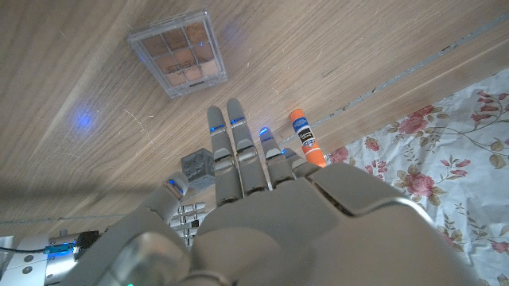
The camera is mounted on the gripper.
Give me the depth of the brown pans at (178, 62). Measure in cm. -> 18.0cm
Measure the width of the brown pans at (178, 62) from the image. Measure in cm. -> 5.5cm
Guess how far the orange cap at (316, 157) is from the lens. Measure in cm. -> 29.0cm
